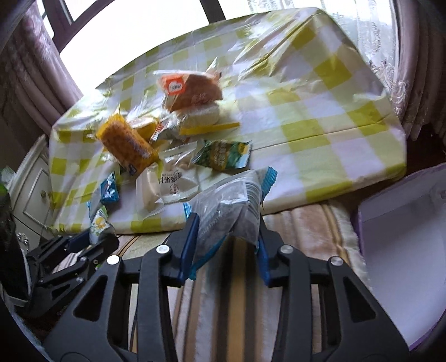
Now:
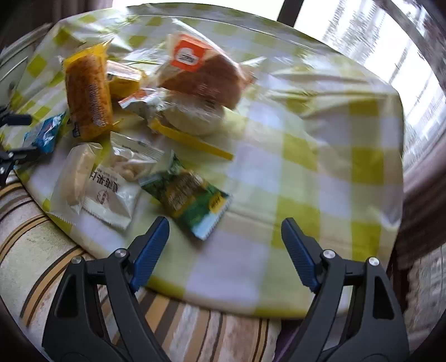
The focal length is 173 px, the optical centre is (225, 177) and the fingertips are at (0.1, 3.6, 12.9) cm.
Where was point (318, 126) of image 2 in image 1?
[284, 73]
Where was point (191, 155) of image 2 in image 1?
[215, 137]
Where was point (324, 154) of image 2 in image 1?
[299, 86]
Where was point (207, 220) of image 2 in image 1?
[242, 158]
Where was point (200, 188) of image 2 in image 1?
[228, 144]
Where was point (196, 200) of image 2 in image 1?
[230, 151]
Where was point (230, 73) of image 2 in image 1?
[204, 80]
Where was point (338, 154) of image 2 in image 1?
[308, 79]
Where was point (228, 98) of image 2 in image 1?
[213, 94]
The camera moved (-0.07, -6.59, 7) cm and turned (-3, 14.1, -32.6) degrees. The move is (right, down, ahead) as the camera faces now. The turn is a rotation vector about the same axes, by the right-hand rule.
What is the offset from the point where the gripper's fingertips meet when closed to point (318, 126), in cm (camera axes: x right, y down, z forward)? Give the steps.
Match in image 1: (284, 73)
Lens distortion: too large to triangulate
Depth by eye ≈ 23.4 cm
Right of the camera ≈ 14.6 cm
Down from the camera ≈ -8.0 cm
From the fingertips = (right, down, depth) − fingertips = (14.6, -8.0, 23.4) − (0.1, 3.6, 12.9) = (14.5, -11.6, 10.5) cm
Would the fingertips close on that exact spot? no
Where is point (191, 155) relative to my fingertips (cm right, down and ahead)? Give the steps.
Match in image 1: (215, 137)
Lens distortion: small
Without the rotation = (215, 137) rotated by (3, -14.1, 32.6) degrees = (200, 115)
Parallax in y = 115 − 155 = -40 px
Pixels from centre = 115 − 177 = -62 px
Depth = (focal length × move down − pixels from centre × move ahead) ÷ parallax = (173 × (-6.59) − (-62) × 7) ÷ (-40) = (-1140.07 − (-434)) ÷ (-40) = -706.07 ÷ (-40) = 17.7 cm
Right of the camera ≈ -3.6 cm
Down from the camera ≈ -2.3 cm
From the fingertips = (right, down, depth) − fingertips = (-3.6, -2.3, 17.7) − (0.1, 3.6, 12.9) = (-3.7, -5.9, 4.8) cm
Would the fingertips close on that exact spot? no
